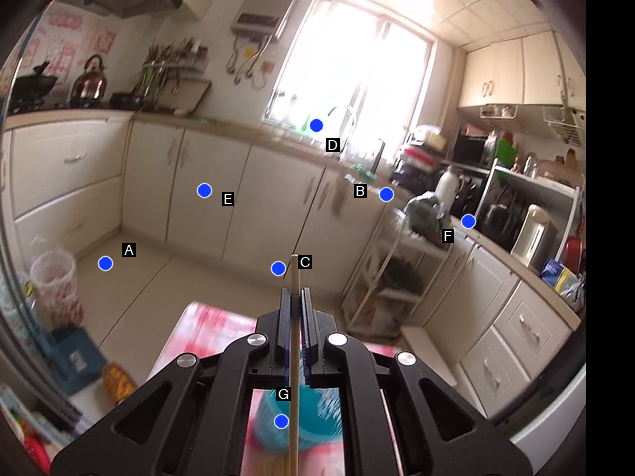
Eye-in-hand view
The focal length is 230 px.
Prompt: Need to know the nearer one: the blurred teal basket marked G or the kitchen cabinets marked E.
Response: The blurred teal basket

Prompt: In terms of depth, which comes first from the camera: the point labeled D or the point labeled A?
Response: The point labeled A

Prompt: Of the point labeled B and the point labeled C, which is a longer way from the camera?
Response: The point labeled C

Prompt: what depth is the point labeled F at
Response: Roughly 1014 millimeters

